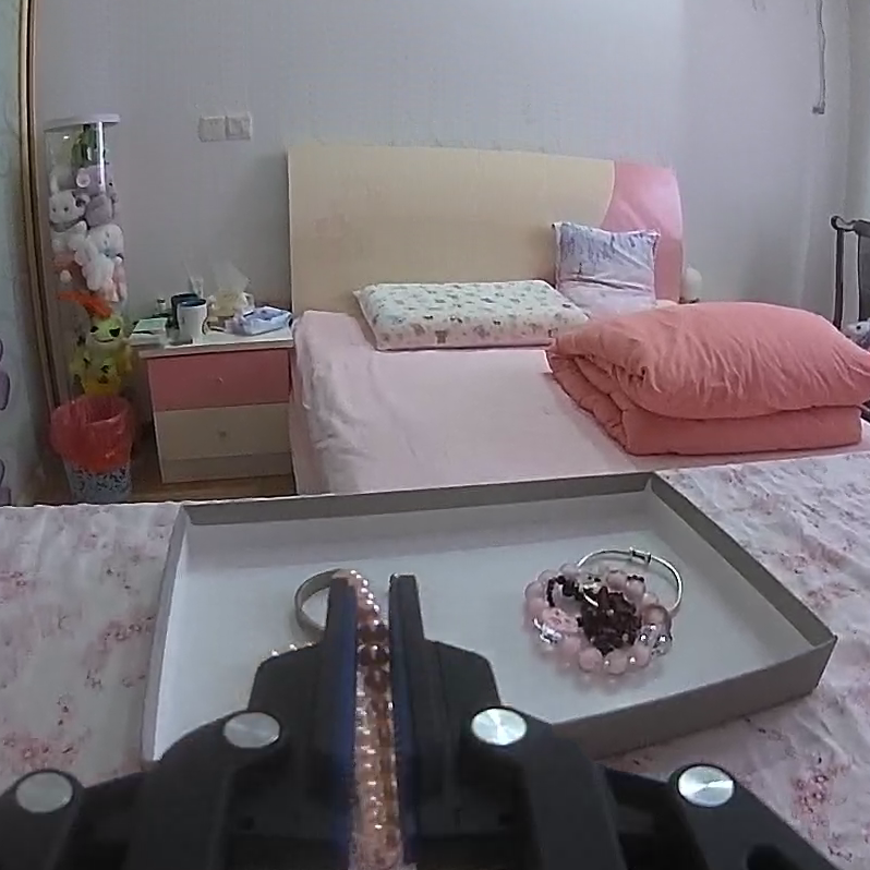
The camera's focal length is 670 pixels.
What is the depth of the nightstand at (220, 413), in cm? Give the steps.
Real size ≈ 47.0 cm
Opposite edges: (214, 331), (225, 479)
Size in pixels = √((225 − 214)² + (479 − 331)²) = 148 px
Depth = focal length × real size ÷ size in pixels = 670 × 47.0 ÷ 148 = 212.8 cm
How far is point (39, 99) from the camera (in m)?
1.861
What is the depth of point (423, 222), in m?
2.183
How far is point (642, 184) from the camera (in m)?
2.255
